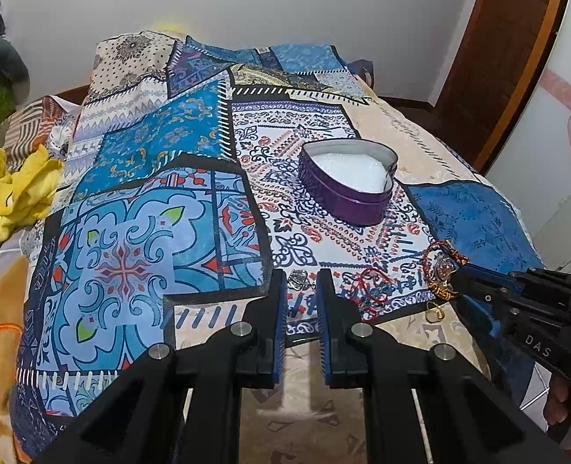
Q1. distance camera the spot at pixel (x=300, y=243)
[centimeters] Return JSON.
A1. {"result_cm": 18.5}

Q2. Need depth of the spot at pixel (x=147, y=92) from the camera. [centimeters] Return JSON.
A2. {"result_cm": 41.7}

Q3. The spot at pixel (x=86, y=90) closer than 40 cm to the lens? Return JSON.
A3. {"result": false}

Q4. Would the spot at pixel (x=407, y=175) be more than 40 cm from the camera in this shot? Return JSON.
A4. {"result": false}

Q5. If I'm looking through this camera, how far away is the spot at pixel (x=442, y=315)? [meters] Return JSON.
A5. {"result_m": 0.174}

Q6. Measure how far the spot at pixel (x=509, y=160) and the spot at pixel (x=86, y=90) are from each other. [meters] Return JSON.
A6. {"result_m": 1.738}

